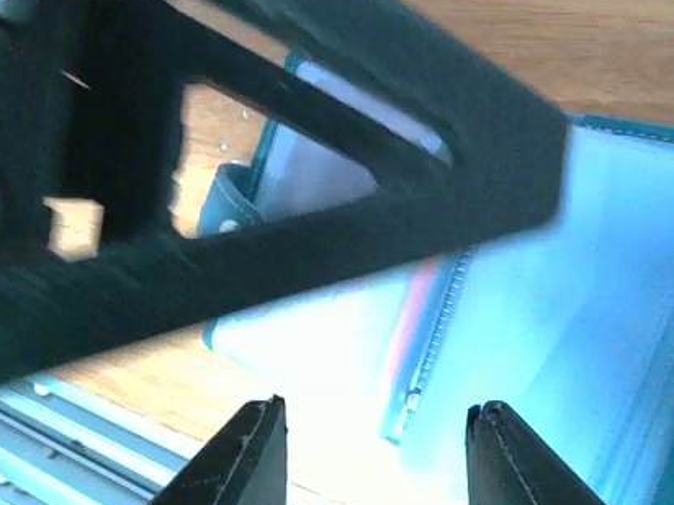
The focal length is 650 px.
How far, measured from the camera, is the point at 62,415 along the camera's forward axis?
0.260m

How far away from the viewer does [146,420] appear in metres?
0.237

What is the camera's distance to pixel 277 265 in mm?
65

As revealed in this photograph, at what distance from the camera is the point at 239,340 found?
0.217 meters

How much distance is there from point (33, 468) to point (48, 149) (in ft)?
0.769

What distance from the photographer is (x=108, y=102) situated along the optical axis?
0.135 meters

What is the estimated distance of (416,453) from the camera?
18.6 centimetres

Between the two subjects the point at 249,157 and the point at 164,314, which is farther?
the point at 249,157

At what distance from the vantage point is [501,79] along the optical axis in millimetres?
72

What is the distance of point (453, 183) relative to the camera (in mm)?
70

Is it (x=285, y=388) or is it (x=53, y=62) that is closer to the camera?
(x=53, y=62)

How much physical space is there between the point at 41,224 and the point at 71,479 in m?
0.219

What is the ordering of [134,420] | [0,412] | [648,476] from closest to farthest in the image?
[648,476] < [134,420] < [0,412]

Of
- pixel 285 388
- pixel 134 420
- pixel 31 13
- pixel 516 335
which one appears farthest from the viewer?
pixel 134 420

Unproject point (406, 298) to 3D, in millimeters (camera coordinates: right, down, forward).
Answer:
(20, 13, 187)

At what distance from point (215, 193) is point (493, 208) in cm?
14.6

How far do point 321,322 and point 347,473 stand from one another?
4.5 cm

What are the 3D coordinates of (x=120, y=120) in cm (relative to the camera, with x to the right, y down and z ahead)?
(-4.5, -2.8, 13.5)

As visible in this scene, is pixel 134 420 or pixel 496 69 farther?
pixel 134 420

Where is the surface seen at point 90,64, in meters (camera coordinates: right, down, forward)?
(-0.051, -0.039, 0.134)

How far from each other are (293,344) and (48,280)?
0.152 m

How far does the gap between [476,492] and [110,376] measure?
18.1cm

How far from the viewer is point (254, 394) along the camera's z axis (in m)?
0.214
